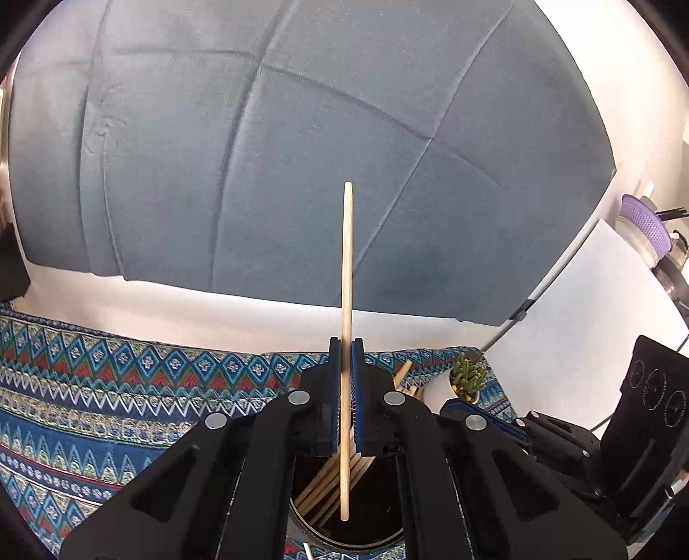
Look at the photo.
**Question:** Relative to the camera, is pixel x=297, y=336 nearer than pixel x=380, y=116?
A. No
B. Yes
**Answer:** A

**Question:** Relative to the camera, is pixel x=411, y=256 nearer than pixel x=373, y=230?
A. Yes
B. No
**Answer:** B

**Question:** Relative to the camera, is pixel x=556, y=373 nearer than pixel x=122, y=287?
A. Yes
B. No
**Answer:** B

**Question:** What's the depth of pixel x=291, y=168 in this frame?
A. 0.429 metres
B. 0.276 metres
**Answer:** B

